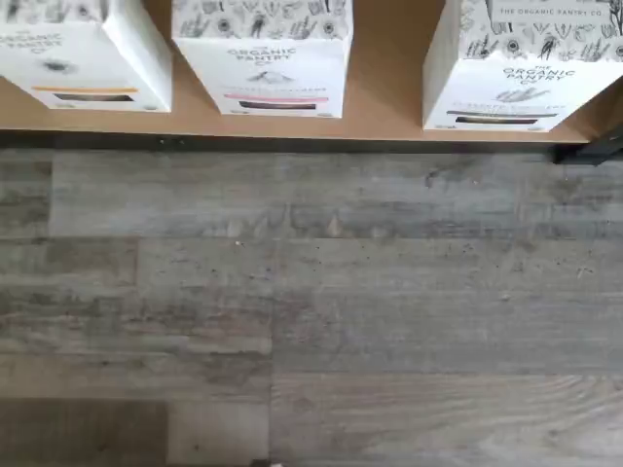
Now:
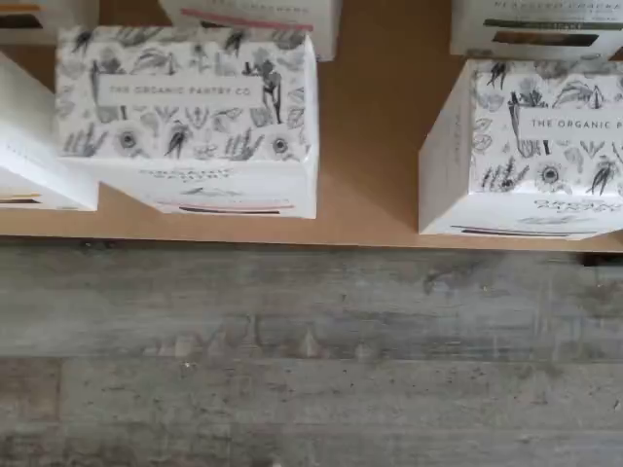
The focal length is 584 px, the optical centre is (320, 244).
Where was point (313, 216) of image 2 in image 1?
[340, 115]
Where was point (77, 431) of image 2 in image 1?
[151, 294]
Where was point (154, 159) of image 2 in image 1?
[241, 38]
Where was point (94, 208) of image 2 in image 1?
[169, 110]
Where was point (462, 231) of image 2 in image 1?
[456, 119]
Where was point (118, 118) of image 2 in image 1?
[217, 10]
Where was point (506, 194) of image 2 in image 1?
[483, 60]
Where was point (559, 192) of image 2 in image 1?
[519, 58]
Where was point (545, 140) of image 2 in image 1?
[509, 22]
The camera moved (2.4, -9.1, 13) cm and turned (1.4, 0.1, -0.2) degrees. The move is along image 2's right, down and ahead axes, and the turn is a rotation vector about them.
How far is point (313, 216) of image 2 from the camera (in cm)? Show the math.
Same point in image 1: (340, 115)
Lens distortion: small
Without the rotation = (340, 115) rotated by (-1.4, -0.1, 0.2) degrees = (339, 130)
Shift in y = 130 - 216 = -86 px
Pixels from centre = 130 - 244 = -114 px
Depth = (focal length × move down - pixels from centre × move ahead) / shift = (584 × (-9.1) - (-114) × 13) / (-86) = (-5314.4 - (-1482)) / (-86) = -3832.4 / (-86) = 44.6 cm
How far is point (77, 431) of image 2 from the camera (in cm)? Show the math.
Same point in image 1: (151, 294)
Lens distortion: small
Without the rotation = (151, 294) rotated by (-1.4, -0.1, 0.2) degrees = (149, 308)
Shift in y = 308 - 431 = -123 px
Pixels from centre = 308 - 244 = 64 px
Depth = (focal length × move down - pixels from centre × move ahead) / shift = (584 × (-9.1) - 64 × 13) / (-123) = (-5314.4 - 832) / (-123) = -6146.4 / (-123) = 50.0 cm
